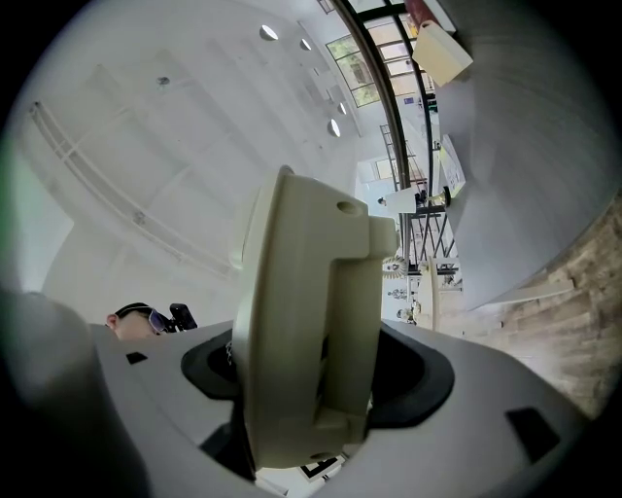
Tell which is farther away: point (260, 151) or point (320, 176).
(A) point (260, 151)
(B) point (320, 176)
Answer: B
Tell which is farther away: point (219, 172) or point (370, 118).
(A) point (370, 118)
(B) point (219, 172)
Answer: A
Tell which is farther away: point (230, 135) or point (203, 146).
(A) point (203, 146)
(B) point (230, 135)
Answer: B
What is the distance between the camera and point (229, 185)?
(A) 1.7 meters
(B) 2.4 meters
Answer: B
